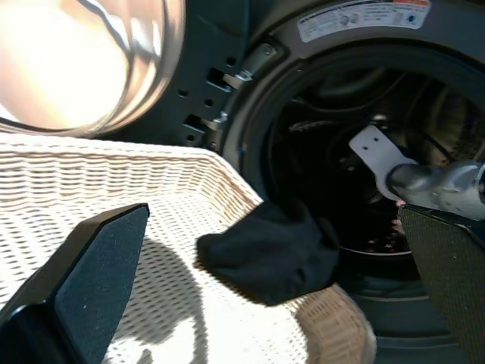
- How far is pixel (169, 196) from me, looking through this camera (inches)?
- 15.7 in
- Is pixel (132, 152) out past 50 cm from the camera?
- No
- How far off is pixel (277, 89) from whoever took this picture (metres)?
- 0.372 m
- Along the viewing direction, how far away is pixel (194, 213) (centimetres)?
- 40.4 cm
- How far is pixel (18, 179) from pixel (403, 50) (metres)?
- 0.376 m
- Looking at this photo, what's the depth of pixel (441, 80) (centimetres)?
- 29.8 cm
